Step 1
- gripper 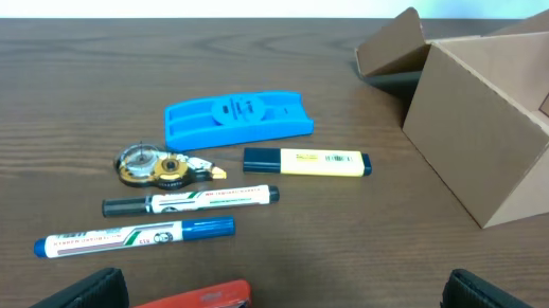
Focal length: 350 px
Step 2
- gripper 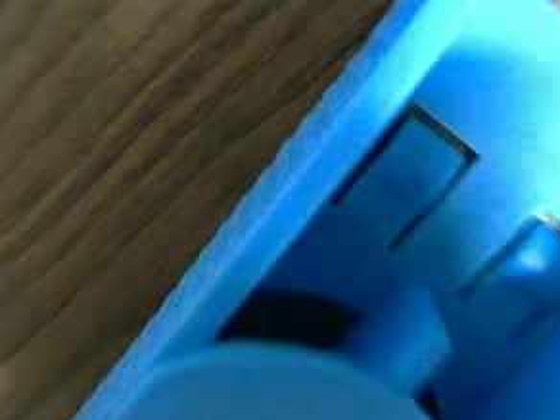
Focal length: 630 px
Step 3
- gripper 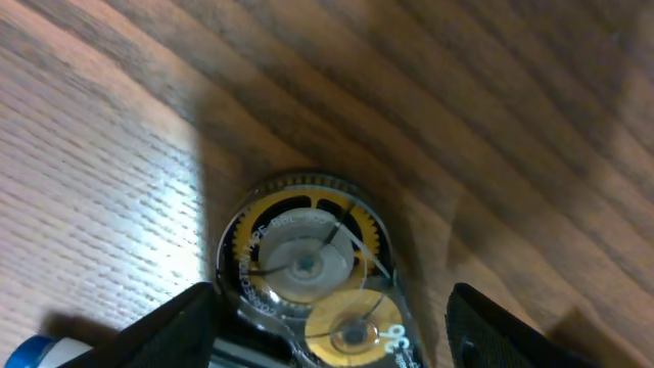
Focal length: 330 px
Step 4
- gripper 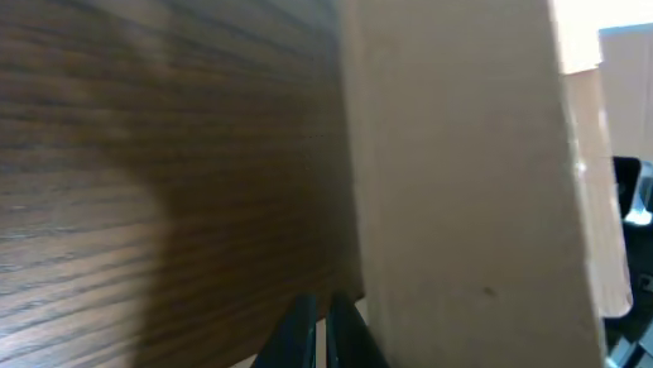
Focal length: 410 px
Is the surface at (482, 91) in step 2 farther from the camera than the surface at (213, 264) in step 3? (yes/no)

No

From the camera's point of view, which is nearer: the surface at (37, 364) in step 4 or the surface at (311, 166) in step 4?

The surface at (37, 364) in step 4

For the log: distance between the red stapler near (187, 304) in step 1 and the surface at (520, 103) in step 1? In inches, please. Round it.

16 in

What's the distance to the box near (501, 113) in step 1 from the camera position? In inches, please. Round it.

9 in

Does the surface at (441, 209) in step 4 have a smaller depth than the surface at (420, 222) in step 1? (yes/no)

Yes

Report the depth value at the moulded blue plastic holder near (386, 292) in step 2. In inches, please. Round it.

3 in

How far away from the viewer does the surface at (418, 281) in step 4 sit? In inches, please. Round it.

3 in

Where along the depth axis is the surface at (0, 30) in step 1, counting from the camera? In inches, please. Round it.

20 in

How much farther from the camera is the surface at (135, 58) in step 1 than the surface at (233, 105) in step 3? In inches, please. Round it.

15 in

